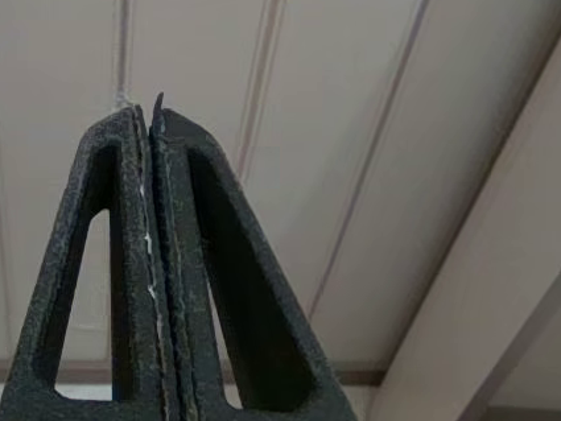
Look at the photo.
What's the distance to the point at <539, 122> from the camera position?
Its depth is about 79.3 cm.
what is distance of the point at <394, 16> to the camera
74.8 cm, roughly.
What's the z-distance of the point at <17, 139> from the camera?
Somewhere near 79.1 cm.
What's the straight distance from the point at <395, 169> over to the point at <539, 122>?
That's roughly 14.9 cm.
Not the pixel distance, the real one: how far is the point at <206, 94> from the point at <318, 21>?
It's about 11.7 cm.
Can you tell how far the point at <395, 169> is from the camera?
The camera is 89.7 cm from the point at <395, 169>.
The point at <413, 86> to the point at <17, 139>, how far?
They're about 36.2 cm apart.
what is distance of the point at <318, 21> to the camera
74.0 cm or so.
